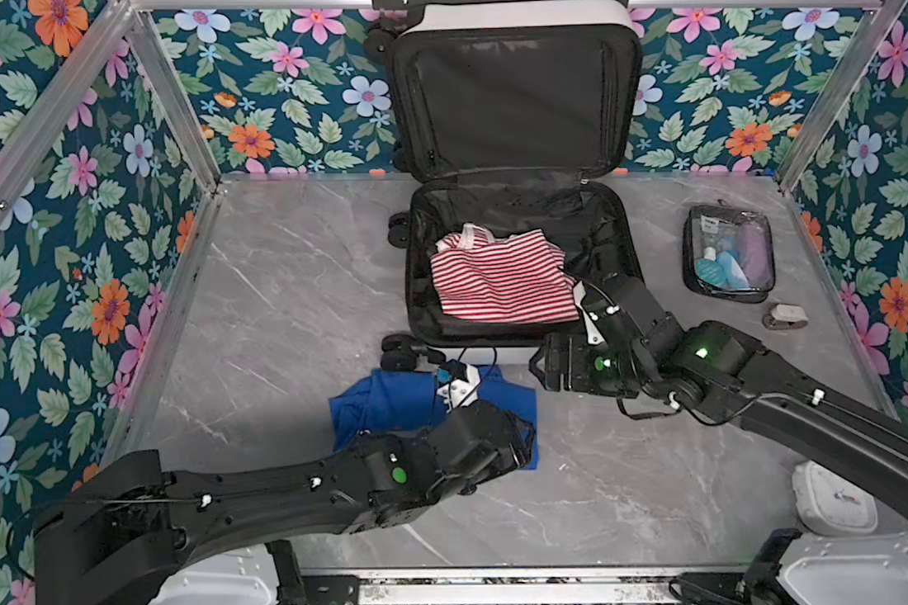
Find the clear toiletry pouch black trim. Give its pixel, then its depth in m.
(728, 251), 1.095 m
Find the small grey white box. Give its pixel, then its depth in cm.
(782, 316), 97.6 cm
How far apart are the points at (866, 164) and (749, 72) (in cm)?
25.1
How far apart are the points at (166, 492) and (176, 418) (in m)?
0.52
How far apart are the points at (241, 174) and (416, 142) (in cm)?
45.0
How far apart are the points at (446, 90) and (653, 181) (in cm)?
51.1
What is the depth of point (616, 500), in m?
0.84
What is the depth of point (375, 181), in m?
1.22
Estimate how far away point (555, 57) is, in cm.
88.5
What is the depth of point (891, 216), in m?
0.97
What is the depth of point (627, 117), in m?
0.96
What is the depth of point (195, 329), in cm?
100.7
